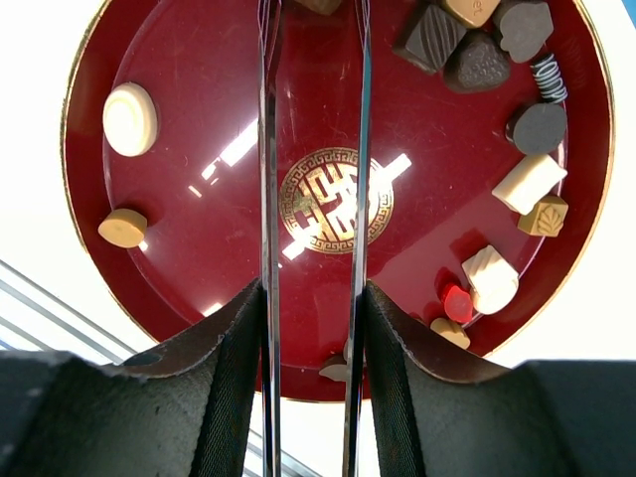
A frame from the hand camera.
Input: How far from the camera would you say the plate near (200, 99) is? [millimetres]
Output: Approximately 211 millimetres.
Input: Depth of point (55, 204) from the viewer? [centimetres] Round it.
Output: I'd estimate 24 centimetres.
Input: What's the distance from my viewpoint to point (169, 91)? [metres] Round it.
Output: Looks like 0.21 metres.
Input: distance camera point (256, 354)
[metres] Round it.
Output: Around 0.12 metres.
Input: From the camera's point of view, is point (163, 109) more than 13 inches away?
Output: no
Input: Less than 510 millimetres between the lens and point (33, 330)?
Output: yes
